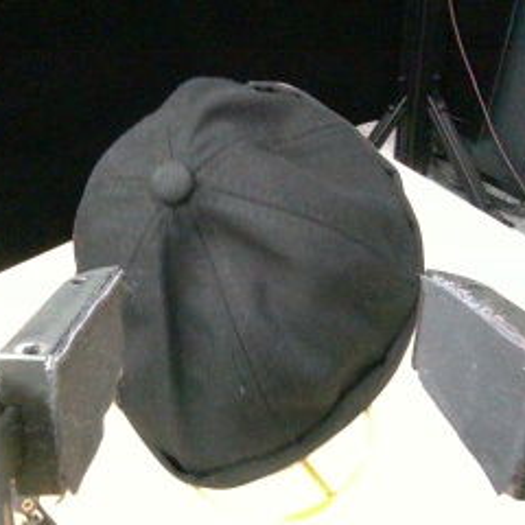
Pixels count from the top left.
Tell me if the top button at (171, 182) would slide into a 30 mm opening without touching the sides.
=> yes
Give me the direct distance from the cap at (263, 272) to the top button at (171, 182). In mm, please.
=> ~47 mm
How much distance separates the camera from the cap at (263, 272) (mm)?
=> ~177 mm
